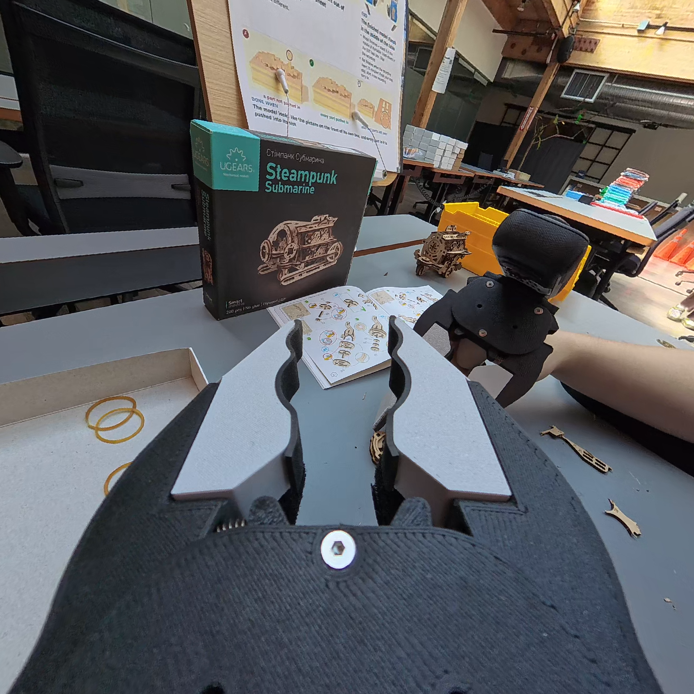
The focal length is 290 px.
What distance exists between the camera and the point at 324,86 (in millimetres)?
372

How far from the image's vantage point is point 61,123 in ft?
2.519

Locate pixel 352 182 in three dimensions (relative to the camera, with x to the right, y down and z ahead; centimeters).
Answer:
(0.6, -18.4, 32.6)

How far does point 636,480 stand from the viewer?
0.280 m

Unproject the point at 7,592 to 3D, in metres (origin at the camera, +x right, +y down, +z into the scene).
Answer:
(-0.156, 0.113, 0.134)

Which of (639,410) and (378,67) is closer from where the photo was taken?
(639,410)

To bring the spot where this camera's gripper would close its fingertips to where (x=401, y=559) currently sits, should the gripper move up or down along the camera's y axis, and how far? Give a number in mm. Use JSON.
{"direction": "down", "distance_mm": 50}

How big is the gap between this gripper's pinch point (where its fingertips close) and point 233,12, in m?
0.354

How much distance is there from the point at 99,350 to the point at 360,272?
1.194ft

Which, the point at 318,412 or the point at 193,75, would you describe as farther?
the point at 193,75

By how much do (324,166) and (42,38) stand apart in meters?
0.899

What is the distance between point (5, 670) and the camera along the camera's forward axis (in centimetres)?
11.9

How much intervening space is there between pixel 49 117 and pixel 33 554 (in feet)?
3.598

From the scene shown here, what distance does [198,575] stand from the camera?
4.7cm

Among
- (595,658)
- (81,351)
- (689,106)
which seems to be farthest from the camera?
(689,106)

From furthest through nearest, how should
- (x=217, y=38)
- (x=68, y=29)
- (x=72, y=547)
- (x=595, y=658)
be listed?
1. (x=68, y=29)
2. (x=217, y=38)
3. (x=72, y=547)
4. (x=595, y=658)

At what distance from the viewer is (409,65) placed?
194.80 inches

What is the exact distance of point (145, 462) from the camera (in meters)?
0.069

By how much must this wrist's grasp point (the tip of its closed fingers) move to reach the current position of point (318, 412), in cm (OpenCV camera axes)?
(-2.5, 7.1, 10.2)

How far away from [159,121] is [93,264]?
889 mm

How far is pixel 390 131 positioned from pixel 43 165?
0.955 m

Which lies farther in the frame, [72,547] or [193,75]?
[193,75]

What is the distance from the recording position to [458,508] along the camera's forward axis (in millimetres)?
60

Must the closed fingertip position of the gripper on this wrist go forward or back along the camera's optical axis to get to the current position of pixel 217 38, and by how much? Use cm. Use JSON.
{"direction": "forward", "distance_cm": 12.8}

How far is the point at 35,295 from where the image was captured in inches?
11.02

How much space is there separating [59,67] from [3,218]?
1616 mm

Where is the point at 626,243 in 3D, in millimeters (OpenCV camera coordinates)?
(1407, -520, 1467)
